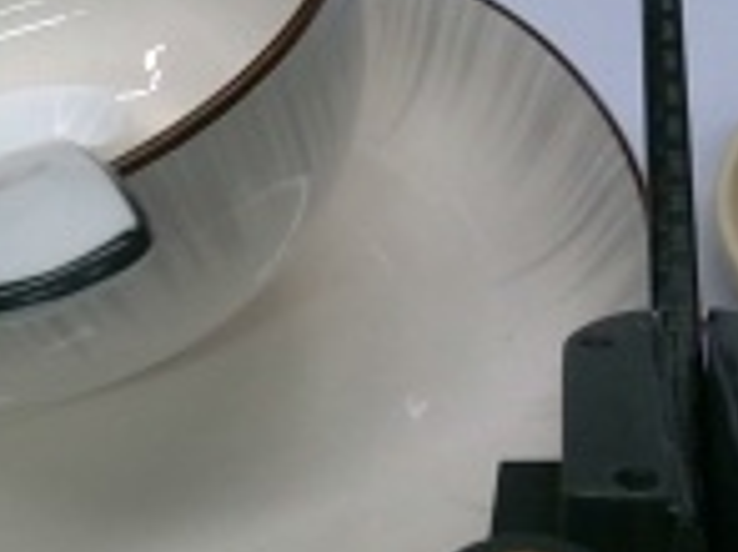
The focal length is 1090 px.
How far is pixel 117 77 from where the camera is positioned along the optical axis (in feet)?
0.701

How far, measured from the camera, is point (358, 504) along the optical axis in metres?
0.176

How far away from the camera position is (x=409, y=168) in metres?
0.213

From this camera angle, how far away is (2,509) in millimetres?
188

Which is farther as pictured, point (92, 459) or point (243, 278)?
point (92, 459)

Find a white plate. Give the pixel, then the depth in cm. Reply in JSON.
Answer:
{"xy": [459, 193], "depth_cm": 20.6}

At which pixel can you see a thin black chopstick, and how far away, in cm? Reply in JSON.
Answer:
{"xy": [660, 42], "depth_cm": 12.8}

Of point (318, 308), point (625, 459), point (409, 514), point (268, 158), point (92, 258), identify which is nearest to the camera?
point (625, 459)

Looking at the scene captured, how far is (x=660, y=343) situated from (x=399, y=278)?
10.8 cm

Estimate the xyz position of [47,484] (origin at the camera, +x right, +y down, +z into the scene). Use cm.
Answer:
(-5.2, 3.5, 18.9)

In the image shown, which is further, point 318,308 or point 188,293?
point 318,308

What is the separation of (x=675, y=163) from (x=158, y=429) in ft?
0.358

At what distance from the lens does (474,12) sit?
0.208 meters

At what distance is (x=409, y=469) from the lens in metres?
0.177

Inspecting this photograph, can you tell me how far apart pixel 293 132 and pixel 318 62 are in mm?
10

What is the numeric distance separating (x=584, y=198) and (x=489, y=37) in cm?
4.0

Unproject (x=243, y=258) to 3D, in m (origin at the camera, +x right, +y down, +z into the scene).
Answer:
(-0.017, -0.002, 0.159)

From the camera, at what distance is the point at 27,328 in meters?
0.146

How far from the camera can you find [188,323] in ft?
0.533

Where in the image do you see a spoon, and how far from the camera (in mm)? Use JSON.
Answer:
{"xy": [32, 223], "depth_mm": 109}
